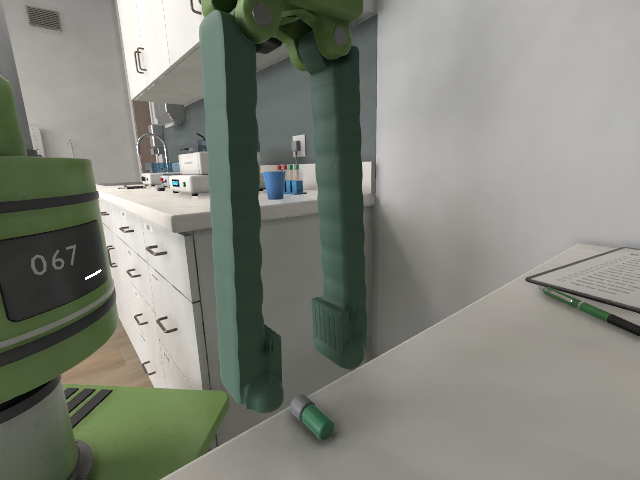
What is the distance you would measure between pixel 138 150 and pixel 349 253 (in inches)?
104.55

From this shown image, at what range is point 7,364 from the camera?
1.157 feet

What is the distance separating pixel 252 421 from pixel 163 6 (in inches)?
61.09

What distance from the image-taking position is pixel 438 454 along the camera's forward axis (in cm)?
18.9

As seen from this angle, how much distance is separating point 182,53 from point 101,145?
2831mm

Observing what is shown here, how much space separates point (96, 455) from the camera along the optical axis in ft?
1.89

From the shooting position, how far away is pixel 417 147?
2.988 ft

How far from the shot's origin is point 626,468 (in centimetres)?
17.7

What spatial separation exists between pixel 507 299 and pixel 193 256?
60.5 centimetres

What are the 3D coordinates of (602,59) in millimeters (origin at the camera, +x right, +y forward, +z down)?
(508, 591, -325)

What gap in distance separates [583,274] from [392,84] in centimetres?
70.7

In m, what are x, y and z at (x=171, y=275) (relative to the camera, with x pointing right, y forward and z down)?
(-0.383, 0.848, 0.092)

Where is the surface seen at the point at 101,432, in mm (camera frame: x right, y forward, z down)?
(-417, 628, 368)

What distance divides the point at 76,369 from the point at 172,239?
1467mm

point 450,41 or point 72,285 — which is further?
point 450,41

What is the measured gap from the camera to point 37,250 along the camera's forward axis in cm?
36.9

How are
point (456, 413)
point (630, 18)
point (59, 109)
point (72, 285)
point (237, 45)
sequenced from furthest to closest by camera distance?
point (59, 109)
point (630, 18)
point (72, 285)
point (456, 413)
point (237, 45)

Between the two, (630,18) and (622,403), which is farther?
(630,18)

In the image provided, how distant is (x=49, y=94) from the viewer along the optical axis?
311.8 centimetres

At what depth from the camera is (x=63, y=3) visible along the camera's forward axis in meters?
3.08

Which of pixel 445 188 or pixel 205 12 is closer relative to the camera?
pixel 205 12

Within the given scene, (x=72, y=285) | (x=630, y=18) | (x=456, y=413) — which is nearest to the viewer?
(x=456, y=413)

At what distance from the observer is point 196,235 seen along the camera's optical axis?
72.2cm
